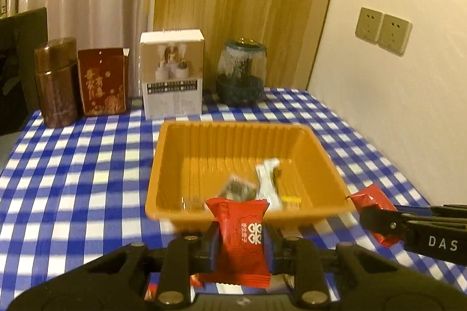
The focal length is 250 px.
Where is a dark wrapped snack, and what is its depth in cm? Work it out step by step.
Location: (238, 189)
Opposite edges: (224, 185), (256, 193)
Size in the image = √((256 - 224)² + (193 - 185)²) = 33 px
Actual size ≈ 4.8 cm
Depth = focal length · actual size / size in the image = 250 · 4.8 / 33 = 36.4 cm
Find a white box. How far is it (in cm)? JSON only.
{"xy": [172, 74], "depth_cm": 46.6}
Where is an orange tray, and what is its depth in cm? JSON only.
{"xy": [171, 157], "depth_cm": 37.2}
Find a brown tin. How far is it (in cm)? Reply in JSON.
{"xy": [56, 82], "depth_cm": 38.1}
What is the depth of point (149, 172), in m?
0.39
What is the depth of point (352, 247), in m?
0.09
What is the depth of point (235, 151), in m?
0.44
